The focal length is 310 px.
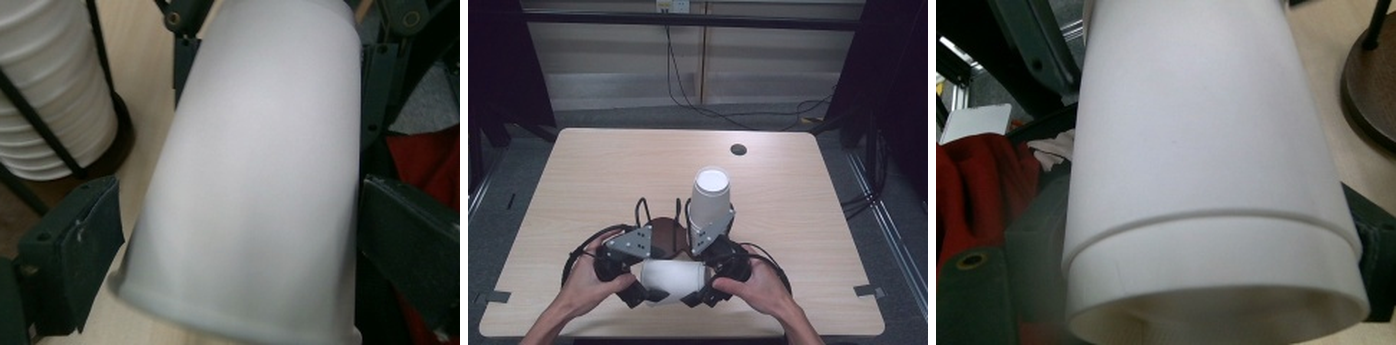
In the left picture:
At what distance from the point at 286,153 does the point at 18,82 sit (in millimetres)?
127

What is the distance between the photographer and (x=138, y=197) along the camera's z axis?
0.218m

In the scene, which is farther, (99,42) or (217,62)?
(99,42)

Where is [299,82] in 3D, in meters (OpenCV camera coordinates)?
(0.021, -0.027, 0.096)

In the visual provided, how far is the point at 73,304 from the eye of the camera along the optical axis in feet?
0.229

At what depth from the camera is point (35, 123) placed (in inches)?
5.83

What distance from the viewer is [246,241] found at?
0.228 ft

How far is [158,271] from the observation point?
0.253 ft

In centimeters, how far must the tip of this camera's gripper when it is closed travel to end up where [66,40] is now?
10.9

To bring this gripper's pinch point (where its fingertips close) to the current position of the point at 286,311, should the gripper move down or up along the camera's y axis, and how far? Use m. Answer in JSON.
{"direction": "down", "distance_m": 0.025}

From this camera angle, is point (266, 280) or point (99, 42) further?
point (99, 42)

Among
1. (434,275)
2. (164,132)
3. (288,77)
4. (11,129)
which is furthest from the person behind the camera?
(164,132)

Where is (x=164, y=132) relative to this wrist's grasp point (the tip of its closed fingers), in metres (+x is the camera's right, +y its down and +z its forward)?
(-0.054, -0.039, 0.133)

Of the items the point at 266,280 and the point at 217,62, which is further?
the point at 217,62

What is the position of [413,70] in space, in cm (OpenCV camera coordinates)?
(23.3, -13.0, 41.3)

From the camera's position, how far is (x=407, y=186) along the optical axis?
82 mm

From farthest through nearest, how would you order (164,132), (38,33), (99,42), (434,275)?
1. (164,132)
2. (99,42)
3. (38,33)
4. (434,275)

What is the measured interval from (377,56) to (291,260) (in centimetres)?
8.0

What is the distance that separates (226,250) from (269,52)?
0.064 meters

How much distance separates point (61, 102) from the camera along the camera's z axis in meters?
0.157

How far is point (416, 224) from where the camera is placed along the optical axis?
0.071 meters

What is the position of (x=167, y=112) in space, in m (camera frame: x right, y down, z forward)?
(-0.052, -0.050, 0.256)

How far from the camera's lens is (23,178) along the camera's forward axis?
0.201 metres

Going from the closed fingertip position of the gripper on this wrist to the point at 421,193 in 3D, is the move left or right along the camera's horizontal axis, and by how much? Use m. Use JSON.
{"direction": "right", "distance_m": 0.045}

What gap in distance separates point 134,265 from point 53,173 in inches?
6.08

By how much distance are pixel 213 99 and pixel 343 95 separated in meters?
0.041

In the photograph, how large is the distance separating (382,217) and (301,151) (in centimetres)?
2.8
